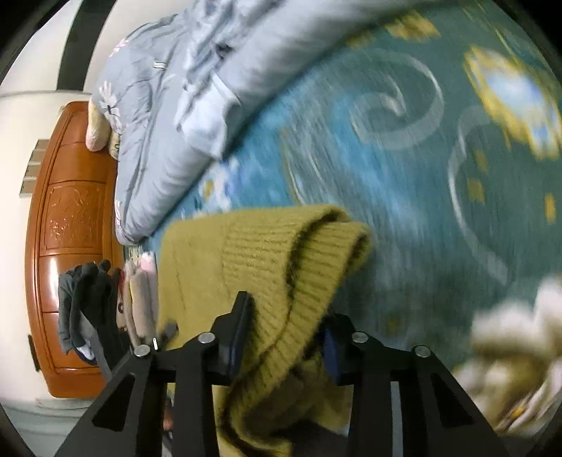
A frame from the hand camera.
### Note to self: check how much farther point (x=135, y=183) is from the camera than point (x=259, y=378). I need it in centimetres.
34.6 cm

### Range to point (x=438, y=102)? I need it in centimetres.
8.7 cm

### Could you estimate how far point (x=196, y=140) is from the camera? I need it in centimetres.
22.3 cm

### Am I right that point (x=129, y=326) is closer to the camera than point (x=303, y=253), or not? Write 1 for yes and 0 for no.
0

